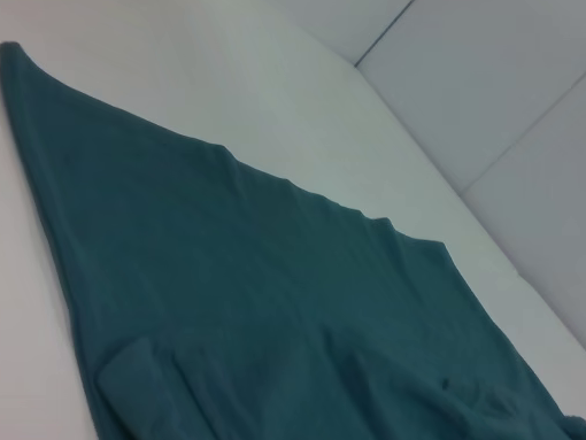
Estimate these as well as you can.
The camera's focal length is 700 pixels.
The z-distance from the camera to point 213,354 is 13.5 inches.
The z-distance from the camera to point 572,164 is 42.8 inches.
In the real scene, point 200,191 and point 572,164 are separated by 30.9 inches, point to point.
The distance of point 44,33 from point 228,18 is about 18.7 inches.
The camera's distance to point 340,291 comes out to 20.5 inches.
The straight-line distance between point 340,291 and point 178,409 is 9.5 inches.
The camera is separated from point 44,33 by 19.7 inches.
Of point 178,409 and point 200,191, nearest the camera position is point 178,409.
